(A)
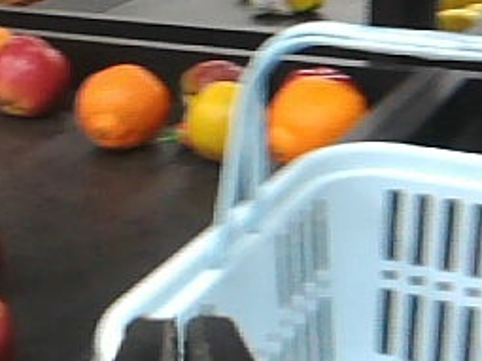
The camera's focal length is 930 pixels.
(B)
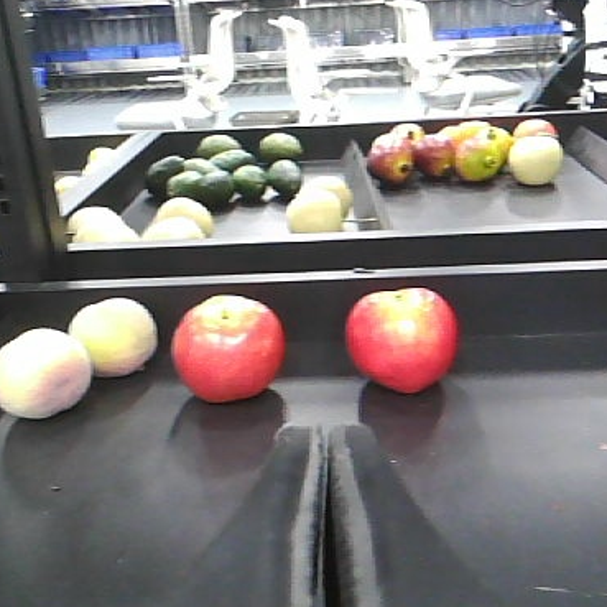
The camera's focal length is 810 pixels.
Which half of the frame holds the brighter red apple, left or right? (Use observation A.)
left
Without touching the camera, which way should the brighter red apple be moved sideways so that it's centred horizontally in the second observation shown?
left
